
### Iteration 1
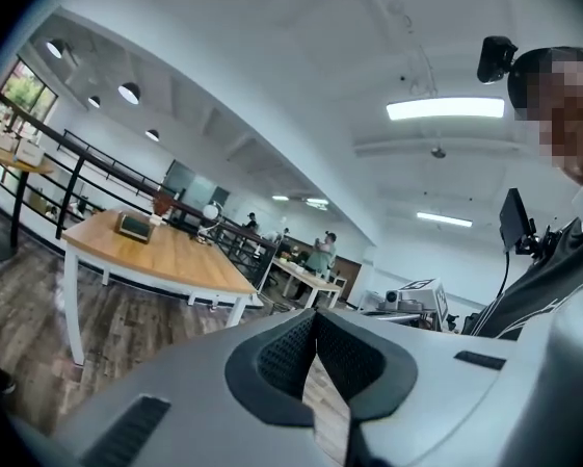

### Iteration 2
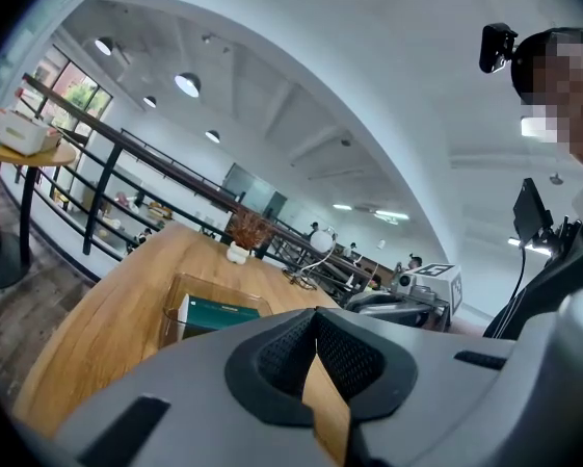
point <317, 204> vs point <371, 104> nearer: Point <371, 104>.
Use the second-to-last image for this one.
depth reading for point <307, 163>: 246 cm.
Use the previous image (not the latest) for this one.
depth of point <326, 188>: 285 cm.
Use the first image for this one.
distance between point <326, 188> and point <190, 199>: 665 cm.
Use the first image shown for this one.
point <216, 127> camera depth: 491 cm.
